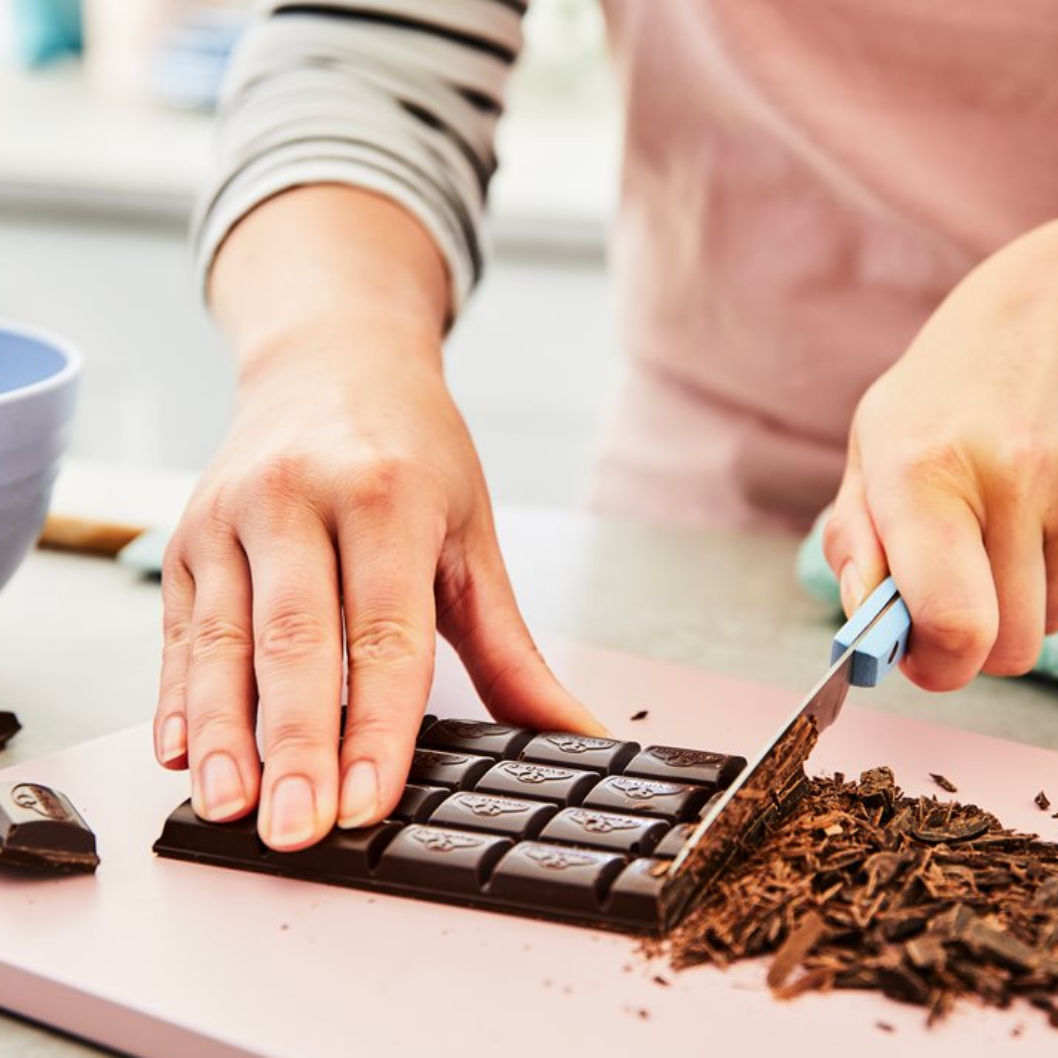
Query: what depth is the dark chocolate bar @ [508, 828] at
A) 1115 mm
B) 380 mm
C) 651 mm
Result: C
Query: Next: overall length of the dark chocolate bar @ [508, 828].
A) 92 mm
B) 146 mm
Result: B
